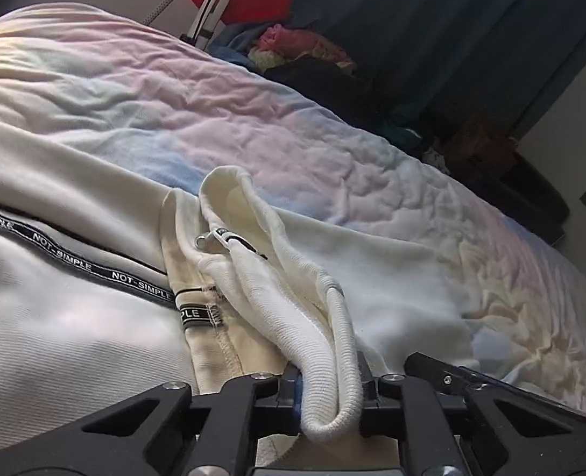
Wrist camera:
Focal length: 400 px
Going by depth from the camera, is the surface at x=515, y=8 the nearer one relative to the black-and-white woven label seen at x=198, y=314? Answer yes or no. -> no
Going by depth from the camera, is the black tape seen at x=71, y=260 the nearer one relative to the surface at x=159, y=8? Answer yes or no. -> yes
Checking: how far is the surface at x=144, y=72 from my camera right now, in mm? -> 477 mm
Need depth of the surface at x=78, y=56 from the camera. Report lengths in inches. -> 16.2 in
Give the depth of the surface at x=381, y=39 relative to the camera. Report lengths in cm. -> 159.7 cm
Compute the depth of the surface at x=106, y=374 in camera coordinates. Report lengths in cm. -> 16.3 cm
